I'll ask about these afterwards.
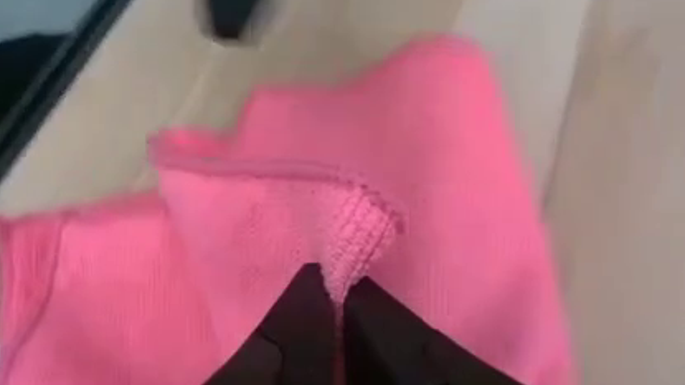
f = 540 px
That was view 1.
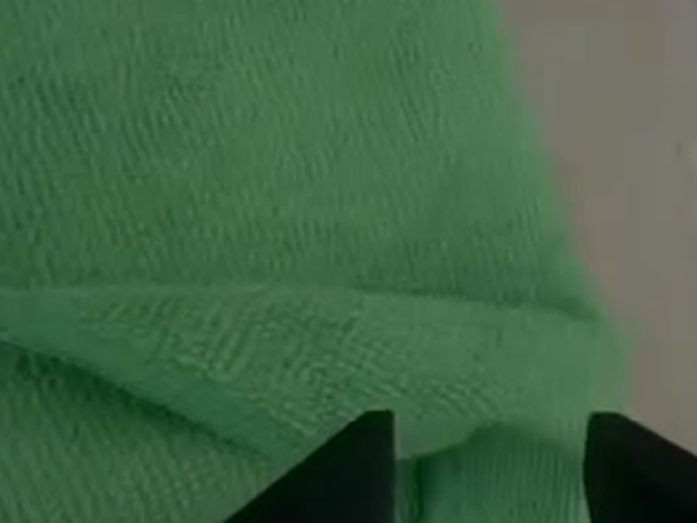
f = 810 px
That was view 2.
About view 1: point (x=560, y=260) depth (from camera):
16.2 cm
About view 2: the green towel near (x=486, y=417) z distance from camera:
14.4 cm
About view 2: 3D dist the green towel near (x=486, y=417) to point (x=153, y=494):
5.9 cm
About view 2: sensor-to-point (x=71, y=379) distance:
13.1 cm
